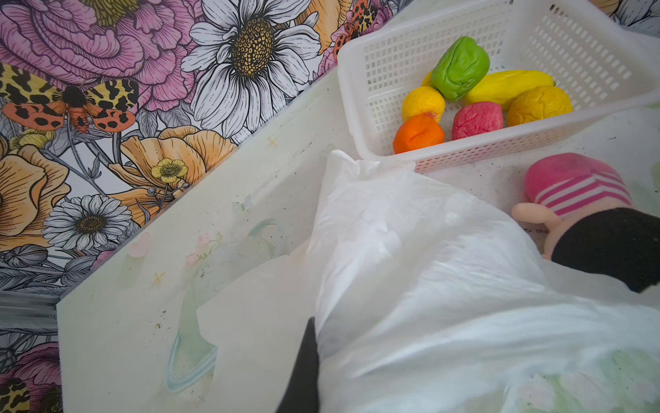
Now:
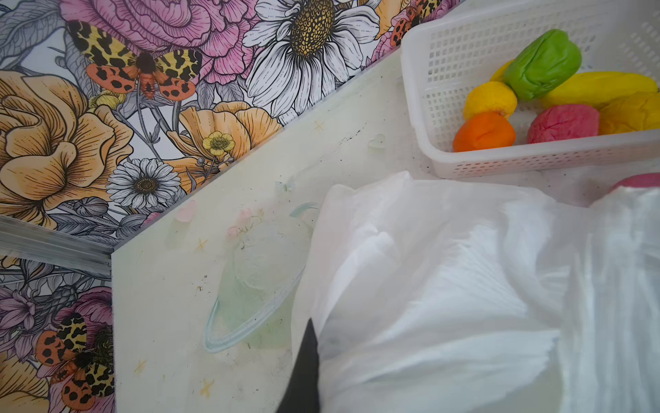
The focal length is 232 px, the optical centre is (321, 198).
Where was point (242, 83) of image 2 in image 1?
[186, 108]
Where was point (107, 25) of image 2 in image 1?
[22, 62]
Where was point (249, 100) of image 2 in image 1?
[197, 123]
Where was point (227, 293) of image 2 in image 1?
[188, 325]
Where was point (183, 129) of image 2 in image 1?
[126, 160]
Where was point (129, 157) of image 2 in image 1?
[67, 196]
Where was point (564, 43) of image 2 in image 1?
[472, 47]
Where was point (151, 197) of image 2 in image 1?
[98, 236]
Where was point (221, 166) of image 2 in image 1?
[175, 193]
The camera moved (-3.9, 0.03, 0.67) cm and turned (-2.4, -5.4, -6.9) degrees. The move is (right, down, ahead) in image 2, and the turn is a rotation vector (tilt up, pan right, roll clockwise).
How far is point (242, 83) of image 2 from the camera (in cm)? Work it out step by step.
In image 1: (186, 108)
Lens distortion: small, but non-square pixels can throw off triangulation
Depth by eye ≈ 44.8 cm
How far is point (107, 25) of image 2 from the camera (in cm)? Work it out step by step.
In image 1: (22, 62)
Lens distortion: small, but non-square pixels can throw off triangulation
Depth by eye ≈ 31.1 cm
